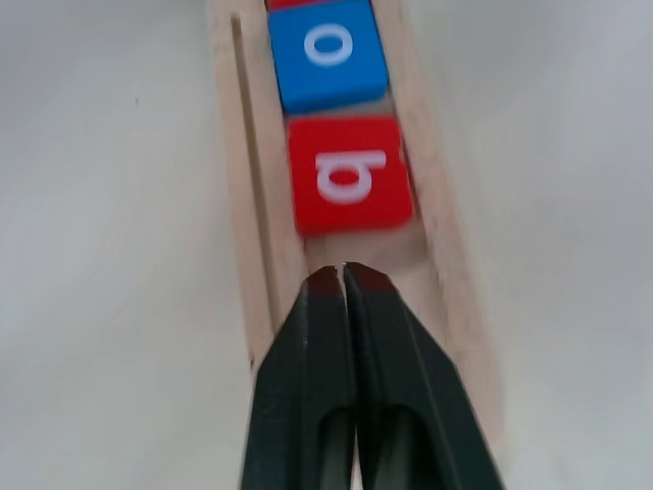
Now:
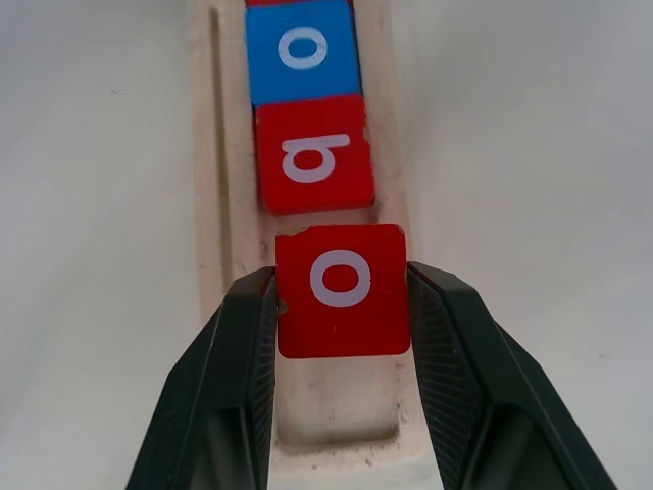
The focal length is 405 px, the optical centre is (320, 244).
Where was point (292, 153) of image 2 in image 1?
moved
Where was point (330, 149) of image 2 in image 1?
moved
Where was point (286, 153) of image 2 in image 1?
moved
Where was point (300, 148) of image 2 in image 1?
moved
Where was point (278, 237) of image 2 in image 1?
moved
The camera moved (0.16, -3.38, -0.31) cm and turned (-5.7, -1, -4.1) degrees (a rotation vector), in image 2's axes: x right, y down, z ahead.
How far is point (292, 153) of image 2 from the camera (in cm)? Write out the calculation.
Match in image 1: it moved, so can't triangulate
Estimated depth ≈ 10.8 cm
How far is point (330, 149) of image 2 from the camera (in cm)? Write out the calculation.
Match in image 1: it moved, so can't triangulate
Estimated depth ≈ 10.8 cm
